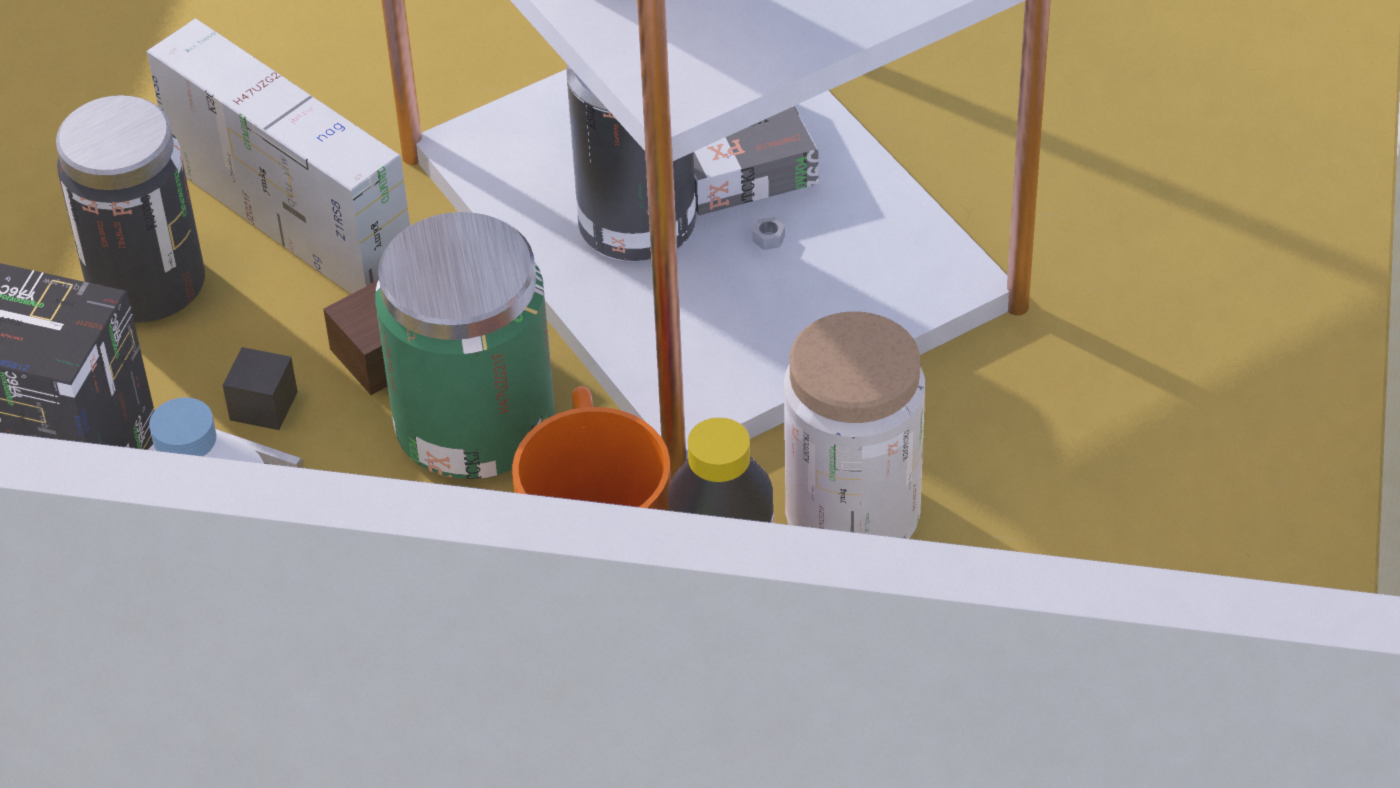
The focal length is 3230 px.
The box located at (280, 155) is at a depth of 5.8 feet.
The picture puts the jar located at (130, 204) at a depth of 5.6 feet.
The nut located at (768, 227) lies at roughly 5.9 feet from the camera.
